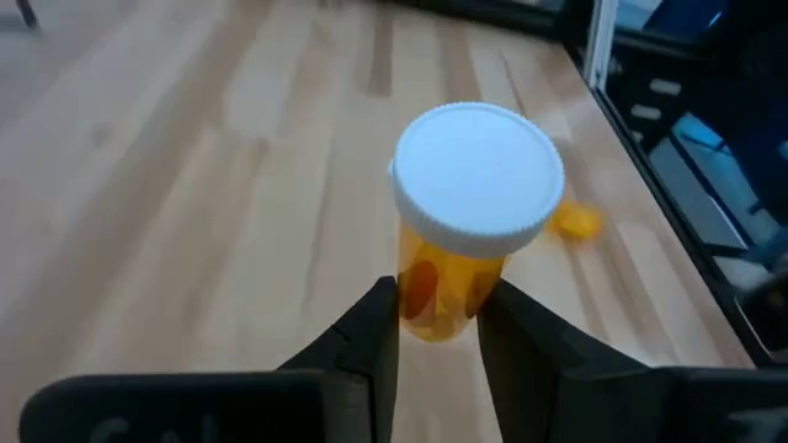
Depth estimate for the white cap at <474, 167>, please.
5.9 cm.
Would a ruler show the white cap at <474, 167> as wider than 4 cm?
No.
